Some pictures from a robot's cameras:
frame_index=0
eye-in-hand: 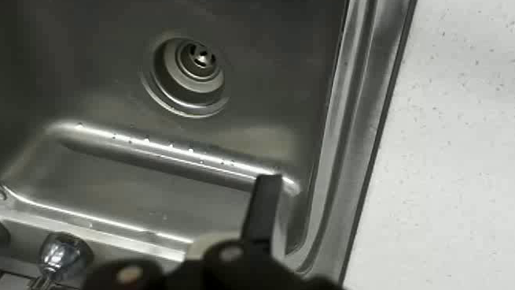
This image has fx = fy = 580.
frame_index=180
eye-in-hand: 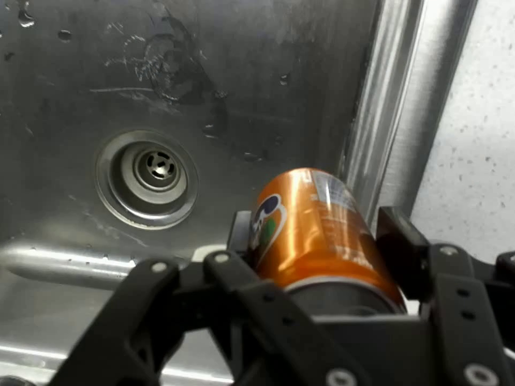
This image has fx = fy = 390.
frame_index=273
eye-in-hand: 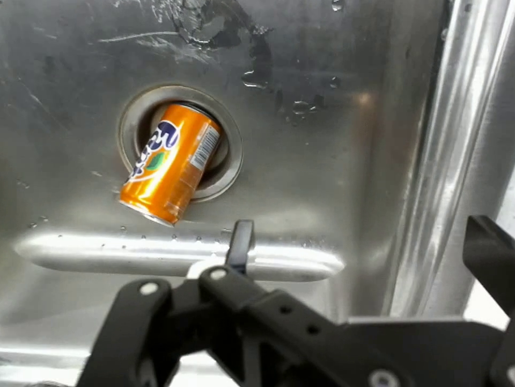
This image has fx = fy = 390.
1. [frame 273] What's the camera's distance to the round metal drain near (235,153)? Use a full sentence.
The round metal drain near (235,153) appears at a camera distance of 35.4 centimeters.
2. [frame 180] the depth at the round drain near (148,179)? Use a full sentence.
Seen from the camera, the round drain near (148,179) lies at a depth of 42.8 centimeters.
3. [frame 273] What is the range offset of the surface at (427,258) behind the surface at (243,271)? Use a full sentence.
Taking the surface at (243,271) as the reference, the surface at (427,258) is farther away by 11.0 centimeters.
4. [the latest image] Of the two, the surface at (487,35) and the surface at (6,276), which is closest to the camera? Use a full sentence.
The surface at (487,35) and the surface at (6,276) differ in depth, and the closer of them is the surface at (487,35).
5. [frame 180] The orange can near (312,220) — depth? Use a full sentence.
The orange can near (312,220) is at a depth of 15.0 centimeters.
